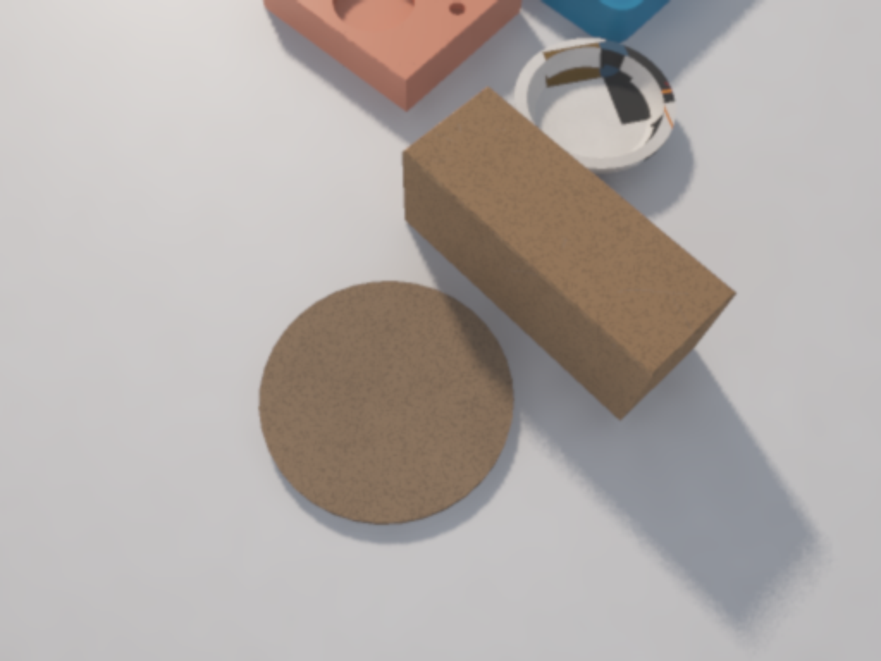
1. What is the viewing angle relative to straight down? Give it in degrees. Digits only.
24
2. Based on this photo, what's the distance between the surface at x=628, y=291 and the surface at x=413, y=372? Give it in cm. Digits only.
7.9
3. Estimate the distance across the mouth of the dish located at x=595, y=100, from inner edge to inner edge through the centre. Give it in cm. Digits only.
5.4
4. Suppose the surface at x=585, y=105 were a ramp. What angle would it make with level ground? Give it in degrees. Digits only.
0
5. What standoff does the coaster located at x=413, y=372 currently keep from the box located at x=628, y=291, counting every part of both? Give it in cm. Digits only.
0.9
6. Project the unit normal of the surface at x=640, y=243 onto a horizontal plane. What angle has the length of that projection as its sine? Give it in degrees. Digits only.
0
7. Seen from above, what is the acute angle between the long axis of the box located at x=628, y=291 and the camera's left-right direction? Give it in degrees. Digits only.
46
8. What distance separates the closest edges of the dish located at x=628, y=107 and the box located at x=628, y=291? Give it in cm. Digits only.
1.5
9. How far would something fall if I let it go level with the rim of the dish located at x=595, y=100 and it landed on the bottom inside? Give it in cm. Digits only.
0.9
